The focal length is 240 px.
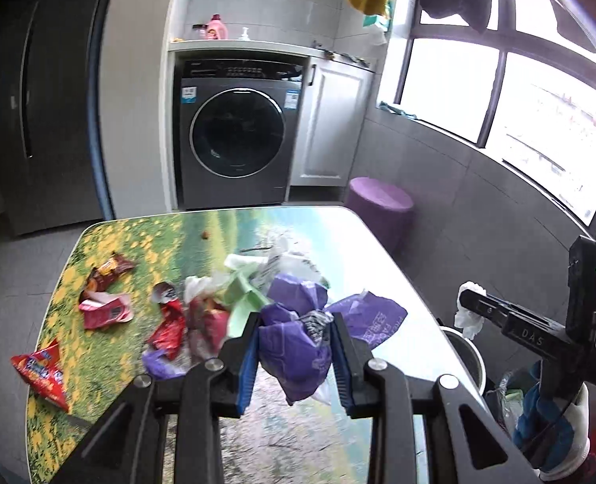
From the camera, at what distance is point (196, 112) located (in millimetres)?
966

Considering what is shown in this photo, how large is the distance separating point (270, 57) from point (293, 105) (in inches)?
11.65

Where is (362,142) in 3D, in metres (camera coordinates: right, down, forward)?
(0.389, -0.609, 1.358)

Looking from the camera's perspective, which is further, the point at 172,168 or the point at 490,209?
the point at 172,168

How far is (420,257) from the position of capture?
3.372 feet

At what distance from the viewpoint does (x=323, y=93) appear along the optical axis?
1140 mm

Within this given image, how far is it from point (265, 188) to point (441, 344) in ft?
4.022

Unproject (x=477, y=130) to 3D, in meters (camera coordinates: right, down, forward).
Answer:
(0.789, -0.508, 0.772)

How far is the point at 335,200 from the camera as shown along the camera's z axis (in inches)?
64.17

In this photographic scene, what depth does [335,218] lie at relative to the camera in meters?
0.492

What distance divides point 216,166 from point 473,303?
122.9cm

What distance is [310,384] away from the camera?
0.300 ft

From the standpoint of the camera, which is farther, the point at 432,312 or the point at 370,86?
the point at 370,86

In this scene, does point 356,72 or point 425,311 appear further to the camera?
point 356,72

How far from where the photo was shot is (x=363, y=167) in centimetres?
138.2

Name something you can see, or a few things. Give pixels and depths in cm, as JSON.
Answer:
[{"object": "picture-printed worktop", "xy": [299, 444], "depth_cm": 16.7}, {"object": "crumpled purple plastic bag", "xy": [293, 347], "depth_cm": 9.3}]

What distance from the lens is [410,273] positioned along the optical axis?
109.8 cm

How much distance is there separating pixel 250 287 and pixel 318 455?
18.7 cm
